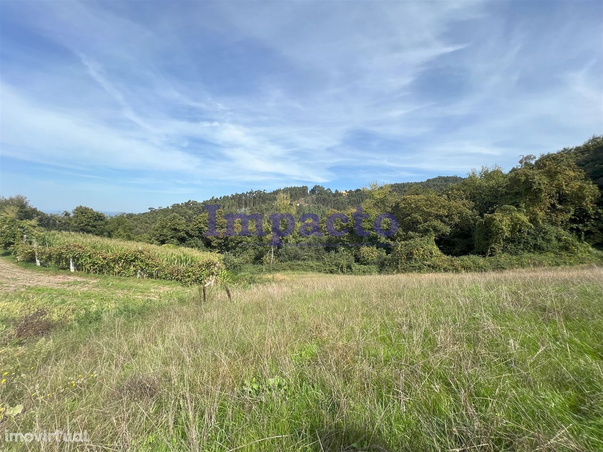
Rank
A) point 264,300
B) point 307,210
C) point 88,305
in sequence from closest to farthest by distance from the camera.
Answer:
point 264,300 < point 88,305 < point 307,210

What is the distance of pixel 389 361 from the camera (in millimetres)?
2430

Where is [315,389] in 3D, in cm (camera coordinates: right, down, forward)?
(12, 141, 213)

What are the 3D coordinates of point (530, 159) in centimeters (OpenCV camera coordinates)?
(2427, -706, 2616)

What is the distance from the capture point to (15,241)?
621 inches

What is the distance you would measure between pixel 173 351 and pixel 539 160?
3121 cm

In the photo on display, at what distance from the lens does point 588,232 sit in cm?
1859

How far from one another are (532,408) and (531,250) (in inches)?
876

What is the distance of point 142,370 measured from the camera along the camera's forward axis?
264cm

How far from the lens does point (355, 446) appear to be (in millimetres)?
1534

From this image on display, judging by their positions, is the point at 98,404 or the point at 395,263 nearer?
the point at 98,404

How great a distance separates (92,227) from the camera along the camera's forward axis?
1463 inches

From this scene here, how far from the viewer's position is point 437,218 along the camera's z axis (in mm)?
24359

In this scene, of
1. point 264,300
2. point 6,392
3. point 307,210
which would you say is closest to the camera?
point 6,392

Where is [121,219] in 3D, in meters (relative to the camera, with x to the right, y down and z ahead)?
(-30.23, -1.15, 41.44)

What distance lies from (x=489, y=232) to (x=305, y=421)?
76.1ft

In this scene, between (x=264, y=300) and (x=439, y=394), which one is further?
(x=264, y=300)

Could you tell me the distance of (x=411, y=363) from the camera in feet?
7.84

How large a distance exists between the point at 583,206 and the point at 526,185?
369 centimetres

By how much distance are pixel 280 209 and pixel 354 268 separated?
1213 cm

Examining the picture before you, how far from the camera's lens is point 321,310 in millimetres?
4586

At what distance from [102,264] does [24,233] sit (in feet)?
23.5

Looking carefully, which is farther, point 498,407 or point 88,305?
point 88,305
